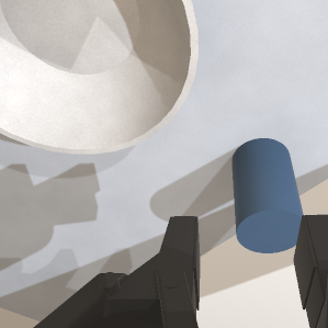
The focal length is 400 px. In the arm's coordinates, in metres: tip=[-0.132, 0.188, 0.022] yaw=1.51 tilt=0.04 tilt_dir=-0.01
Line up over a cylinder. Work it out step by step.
Cylinder: at (266, 196)
Spot straight below the gripper: (233, 69)
Error right in the image ≈ 0.015 m
Error up in the image ≈ -0.043 m
Image right, in the arm's axes = (cos(yaw), sin(yaw)) = (cos(1.51), sin(1.51)) = (0.061, 0.998)
Image up, in the arm's axes = (-sin(yaw), cos(yaw)) = (-0.998, 0.061)
Move = error right × image right + error up × image up = 0.015 × (0.061, 0.998) + (-0.043) × (-0.998, 0.061) = (0.044, 0.012) m
Goal = tip + move = (-0.132, 0.188) + (0.044, 0.012) = (-0.088, 0.200) m
Distance to move = √(0.044² + 0.012²) = 0.046 m
Lined up before the move (within 0.02 m)? 0.046 ≥ 0.02, so no
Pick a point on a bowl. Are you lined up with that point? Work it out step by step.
Bowl: at (65, 51)
Spot straight below the gripper: (233, 69)
Error right in the image ≈ -0.079 m
Error up in the image ≈ 0.013 m
Image right, in the arm's axes = (cos(yaw), sin(yaw)) = (cos(1.51), sin(1.51)) = (0.061, 0.998)
Image up, in the arm's axes = (-sin(yaw), cos(yaw)) = (-0.998, 0.061)
Move = error right × image right + error up × image up = -0.079 × (0.061, 0.998) + 0.013 × (-0.998, 0.061) = (-0.018, -0.078) m
Goal = tip + move = (-0.132, 0.188) + (-0.018, -0.078) = (-0.150, 0.110) m
Distance to move = √((-0.018)² + (-0.078)²) = 0.080 m
Lined up (within 0.02 m)? 0.080 ≥ 0.02, so no
